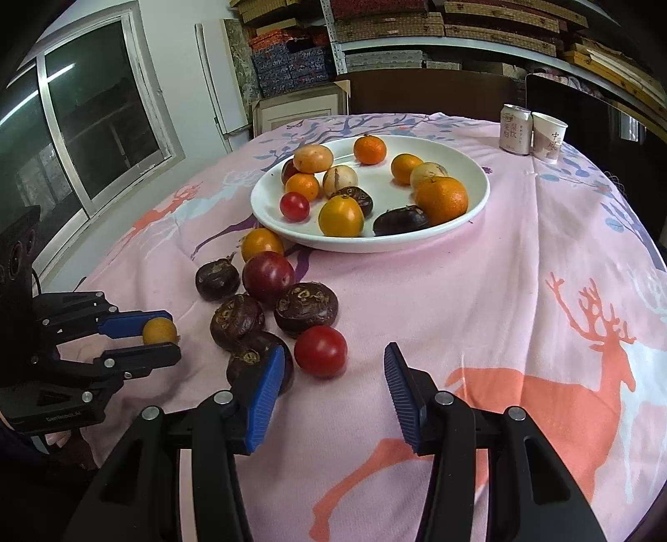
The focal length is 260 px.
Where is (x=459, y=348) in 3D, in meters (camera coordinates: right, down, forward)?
(0.075, 0.038, 0.138)

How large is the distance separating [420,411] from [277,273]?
0.433 feet

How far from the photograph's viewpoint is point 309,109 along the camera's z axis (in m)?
1.15

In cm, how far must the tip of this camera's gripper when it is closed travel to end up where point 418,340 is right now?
5.4

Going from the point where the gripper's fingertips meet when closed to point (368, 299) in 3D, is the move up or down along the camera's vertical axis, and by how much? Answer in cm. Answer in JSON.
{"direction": "up", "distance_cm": 2.5}

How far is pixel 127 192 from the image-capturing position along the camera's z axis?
2.964 ft

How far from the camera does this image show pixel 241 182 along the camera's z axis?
38.0 cm

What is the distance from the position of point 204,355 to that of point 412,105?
128.6 cm

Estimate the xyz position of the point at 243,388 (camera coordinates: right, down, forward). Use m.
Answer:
(-0.034, 0.038, 0.085)

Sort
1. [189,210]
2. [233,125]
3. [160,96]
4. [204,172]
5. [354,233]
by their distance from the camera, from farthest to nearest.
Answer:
1. [233,125]
2. [160,96]
3. [204,172]
4. [189,210]
5. [354,233]

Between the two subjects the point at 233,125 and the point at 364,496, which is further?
the point at 233,125

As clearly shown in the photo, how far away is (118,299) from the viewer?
23.4 centimetres

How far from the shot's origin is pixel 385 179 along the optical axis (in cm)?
28.8

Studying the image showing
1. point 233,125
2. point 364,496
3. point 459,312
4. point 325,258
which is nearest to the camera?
point 364,496

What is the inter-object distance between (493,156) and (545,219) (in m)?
0.19

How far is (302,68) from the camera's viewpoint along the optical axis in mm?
1095

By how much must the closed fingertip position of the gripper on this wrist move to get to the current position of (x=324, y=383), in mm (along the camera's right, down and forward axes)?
(-8, 20, 10)

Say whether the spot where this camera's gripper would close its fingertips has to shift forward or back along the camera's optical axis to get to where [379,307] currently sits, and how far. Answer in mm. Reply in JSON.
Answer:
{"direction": "forward", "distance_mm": 44}

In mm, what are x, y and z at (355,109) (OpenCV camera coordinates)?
(102, -895, 1090)

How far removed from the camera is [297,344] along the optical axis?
0.14 meters

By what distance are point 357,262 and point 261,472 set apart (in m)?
0.17

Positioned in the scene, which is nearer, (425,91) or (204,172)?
(204,172)

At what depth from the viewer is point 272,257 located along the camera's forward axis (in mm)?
179

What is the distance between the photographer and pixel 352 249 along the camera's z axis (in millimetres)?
185

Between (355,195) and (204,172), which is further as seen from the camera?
(204,172)

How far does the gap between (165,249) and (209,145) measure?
1.31m

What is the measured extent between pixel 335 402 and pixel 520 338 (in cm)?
12.2
